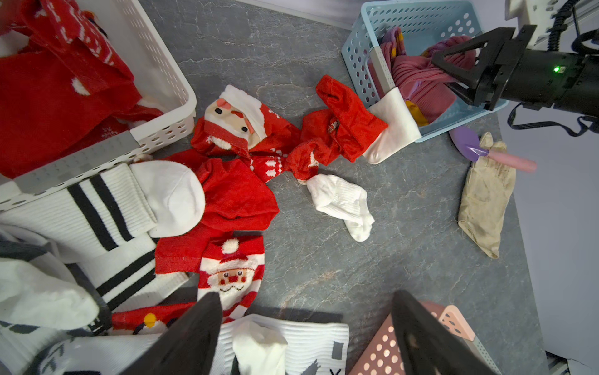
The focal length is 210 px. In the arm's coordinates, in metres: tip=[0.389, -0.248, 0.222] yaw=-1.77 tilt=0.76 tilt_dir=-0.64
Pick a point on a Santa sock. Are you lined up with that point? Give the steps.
Santa sock: pixel (231, 266)
Where the gripper would land, going straight down: (246, 258)
Gap right in the picture ~ -0.018 m
Gap up in the picture ~ -0.008 m
Picture right, in the arm's axes = (cos(yaw), sin(yaw)) = (cos(-1.77), sin(-1.77)) = (-0.198, -0.980)
Picture up, in the arm's axes = (-sin(yaw), cos(yaw)) = (0.980, -0.198)
Move = gap right * picture right + gap up * picture up = -0.018 * (-0.198, -0.980) + (-0.008) * (0.980, -0.198) = (-0.004, 0.019) m
Target = tip + move = (0.389, -0.248) + (-0.004, 0.019) = (0.385, -0.229) m
Length of the move = sqrt((-0.004)**2 + 0.019**2) = 0.019 m
Lined up (within 0.02 m)? 0.019 < 0.02, so yes
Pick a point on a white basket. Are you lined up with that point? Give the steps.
White basket: pixel (161, 82)
Where the gripper would land, going straight down: (246, 258)
Gap right in the picture ~ -0.116 m
Gap up in the picture ~ 0.204 m
Picture right, in the arm's axes = (cos(yaw), sin(yaw)) = (cos(-1.77), sin(-1.77)) = (-0.198, -0.980)
Picture up, in the arm's axes = (-sin(yaw), cos(yaw)) = (0.980, -0.198)
Move = gap right * picture right + gap up * picture up = -0.116 * (-0.198, -0.980) + 0.204 * (0.980, -0.198) = (0.223, 0.073) m
Target = tip + move = (0.389, -0.248) + (0.223, 0.073) = (0.612, -0.175) m
Length of the move = sqrt(0.223**2 + 0.073**2) = 0.235 m
Lined up (within 0.02 m)? 0.235 >= 0.02, so no
